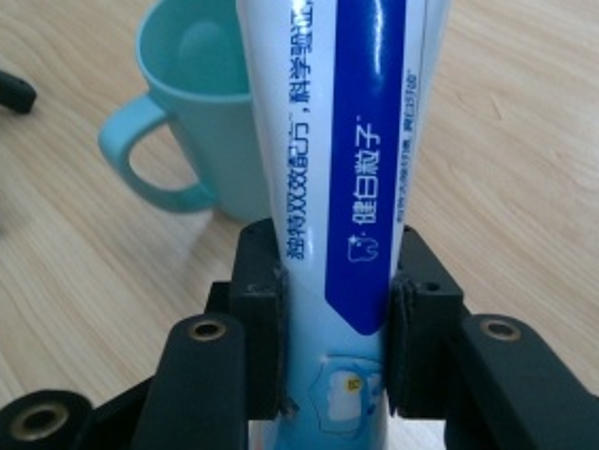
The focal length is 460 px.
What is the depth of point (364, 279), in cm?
7.3
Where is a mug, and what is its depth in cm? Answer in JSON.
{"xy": [190, 49], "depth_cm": 22.2}
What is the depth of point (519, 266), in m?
0.232
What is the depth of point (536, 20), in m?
0.324
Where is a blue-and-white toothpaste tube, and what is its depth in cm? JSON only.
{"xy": [343, 32], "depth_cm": 6.5}
